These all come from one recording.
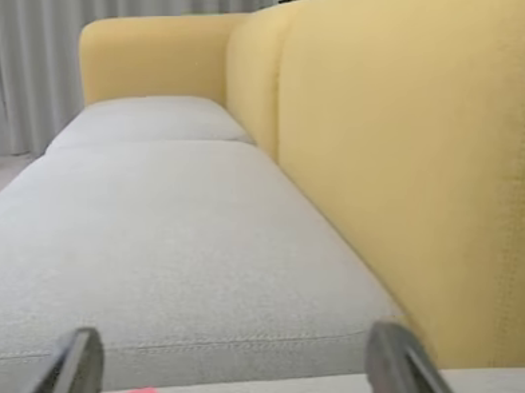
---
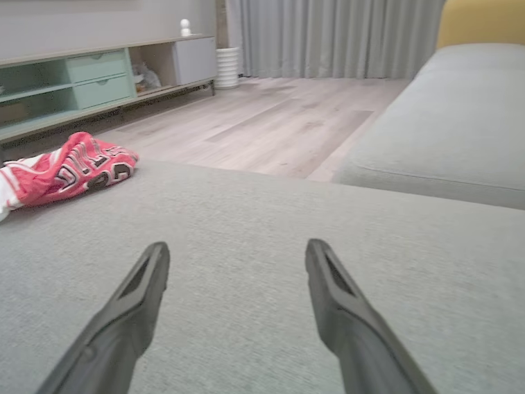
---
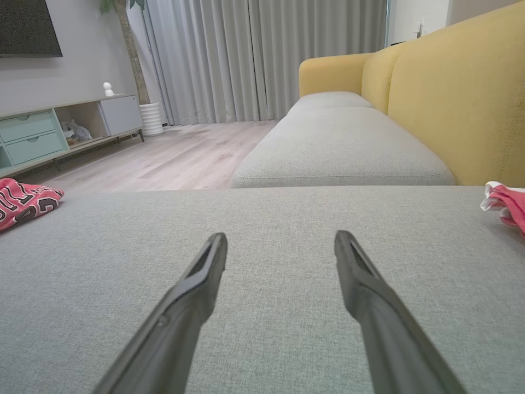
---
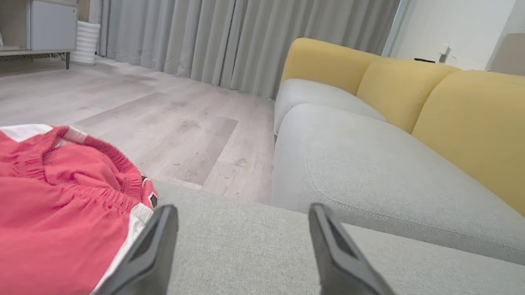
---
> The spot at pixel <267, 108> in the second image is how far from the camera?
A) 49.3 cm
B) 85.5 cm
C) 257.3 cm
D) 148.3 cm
C)
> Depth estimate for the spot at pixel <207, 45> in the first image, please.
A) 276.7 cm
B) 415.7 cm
A)
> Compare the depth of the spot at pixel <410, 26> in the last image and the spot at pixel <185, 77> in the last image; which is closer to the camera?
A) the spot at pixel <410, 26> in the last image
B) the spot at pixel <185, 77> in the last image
A)
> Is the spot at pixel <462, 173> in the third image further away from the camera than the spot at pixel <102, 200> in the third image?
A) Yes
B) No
A)
